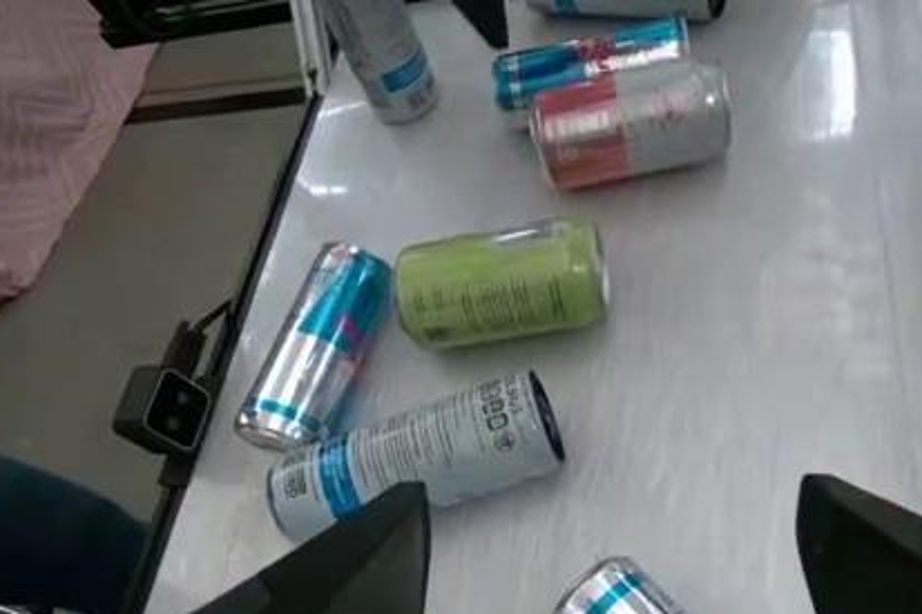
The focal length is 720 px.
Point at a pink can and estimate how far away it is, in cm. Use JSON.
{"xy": [626, 123], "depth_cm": 44.3}
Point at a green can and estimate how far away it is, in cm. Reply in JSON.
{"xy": [512, 282], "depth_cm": 40.4}
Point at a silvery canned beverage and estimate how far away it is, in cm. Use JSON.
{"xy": [478, 443], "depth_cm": 37.1}
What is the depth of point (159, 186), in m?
2.08
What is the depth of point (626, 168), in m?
0.46
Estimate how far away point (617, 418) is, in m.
0.42
